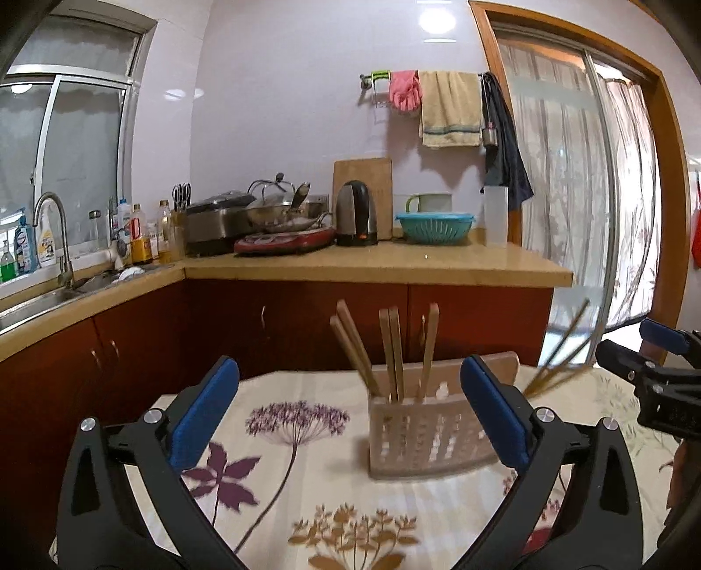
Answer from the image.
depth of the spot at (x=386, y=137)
It's 103.8 centimetres away.
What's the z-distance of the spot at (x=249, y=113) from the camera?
The camera is 116.1 centimetres from the spot at (x=249, y=113).
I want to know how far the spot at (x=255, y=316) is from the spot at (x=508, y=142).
110.1 centimetres or so.
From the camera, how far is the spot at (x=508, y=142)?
The camera is 81.5 centimetres from the spot at (x=508, y=142).
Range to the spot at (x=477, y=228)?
About 103.0 centimetres.
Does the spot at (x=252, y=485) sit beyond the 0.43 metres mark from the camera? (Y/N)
N
